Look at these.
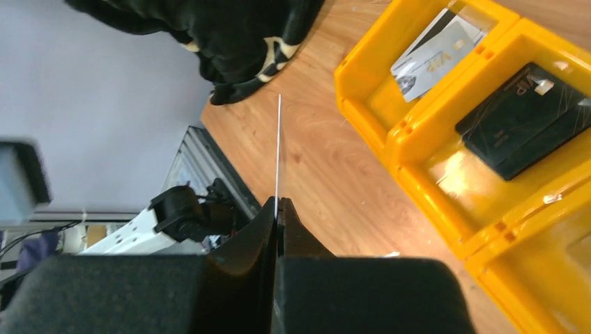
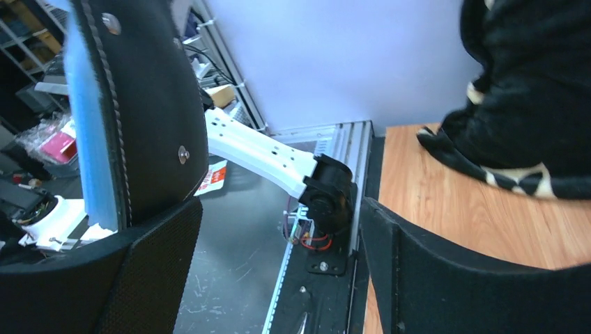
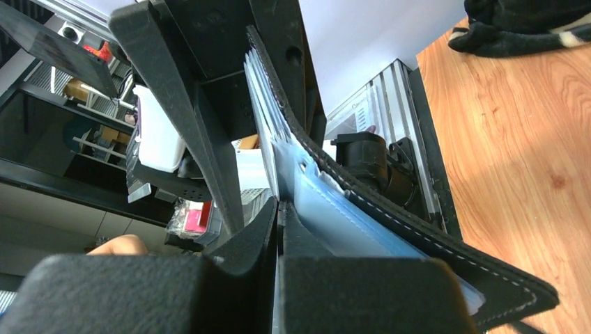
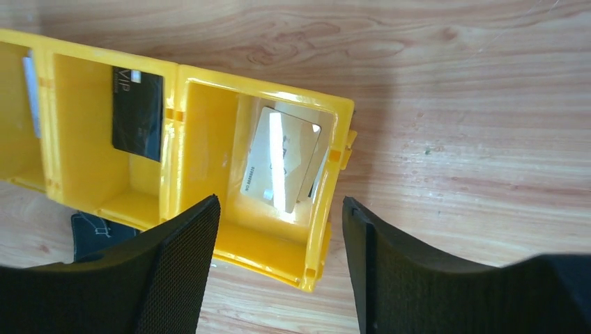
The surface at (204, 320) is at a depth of 366mm.
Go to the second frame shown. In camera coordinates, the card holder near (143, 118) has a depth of 110mm.
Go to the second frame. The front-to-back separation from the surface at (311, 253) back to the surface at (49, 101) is 3628mm.
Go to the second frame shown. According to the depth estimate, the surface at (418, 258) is 80mm from the camera.
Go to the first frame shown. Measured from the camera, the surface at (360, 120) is 368mm away.
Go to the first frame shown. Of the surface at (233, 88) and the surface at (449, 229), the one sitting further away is the surface at (233, 88).
